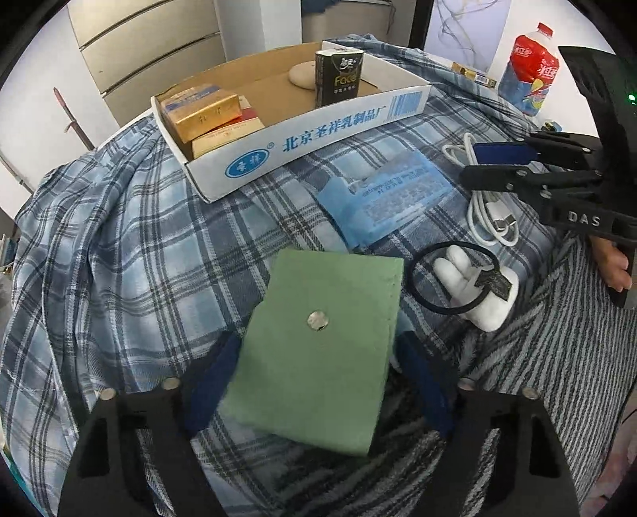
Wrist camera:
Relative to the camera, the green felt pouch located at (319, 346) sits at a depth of 10.4 centimetres.
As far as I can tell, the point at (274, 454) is 9.5 centimetres from the camera.
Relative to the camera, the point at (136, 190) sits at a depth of 16.4 centimetres.
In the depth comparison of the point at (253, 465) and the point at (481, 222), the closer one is the point at (253, 465).
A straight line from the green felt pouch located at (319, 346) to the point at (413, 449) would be 6.3 centimetres long.
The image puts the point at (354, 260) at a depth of 12.5 centimetres.
